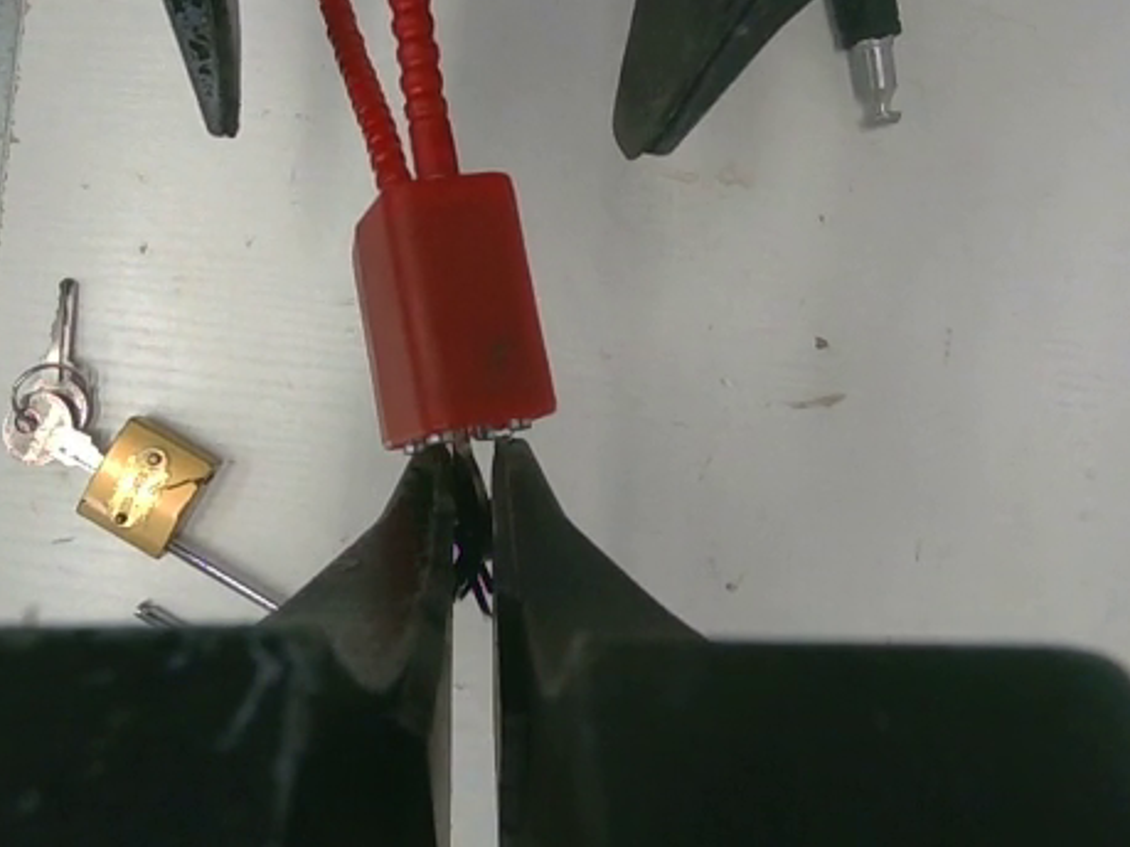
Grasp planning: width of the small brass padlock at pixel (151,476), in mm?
A gripper closing on the small brass padlock at pixel (151,476) needs an opening of about 26 millimeters.
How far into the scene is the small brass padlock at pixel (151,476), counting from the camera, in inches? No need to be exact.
The depth of the small brass padlock at pixel (151,476) is 10 inches.
